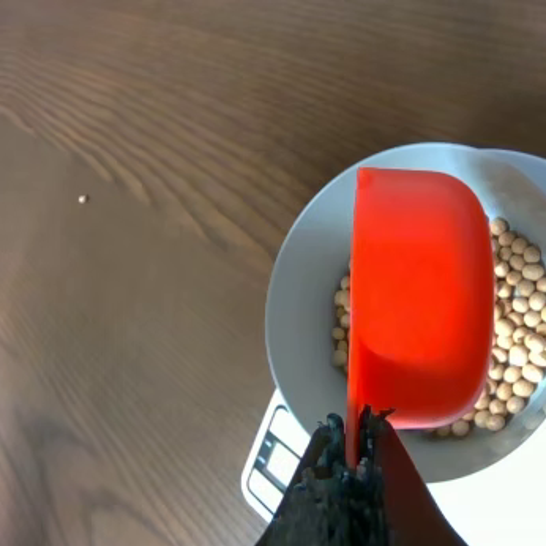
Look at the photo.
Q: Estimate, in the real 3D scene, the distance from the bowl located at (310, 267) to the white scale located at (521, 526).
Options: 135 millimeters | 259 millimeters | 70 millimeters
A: 135 millimeters
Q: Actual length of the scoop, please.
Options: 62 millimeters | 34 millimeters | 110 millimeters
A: 62 millimeters
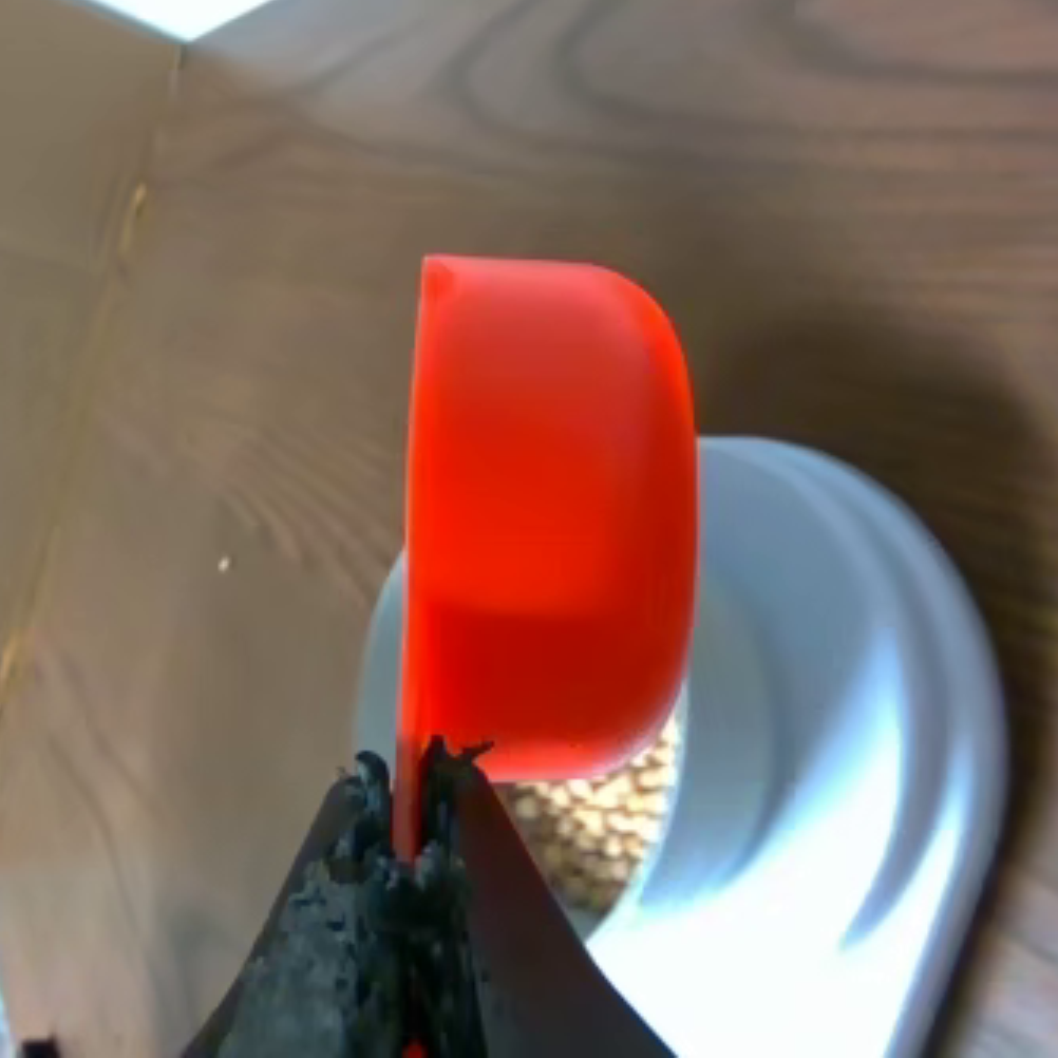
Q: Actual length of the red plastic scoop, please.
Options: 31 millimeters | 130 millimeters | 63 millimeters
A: 63 millimeters
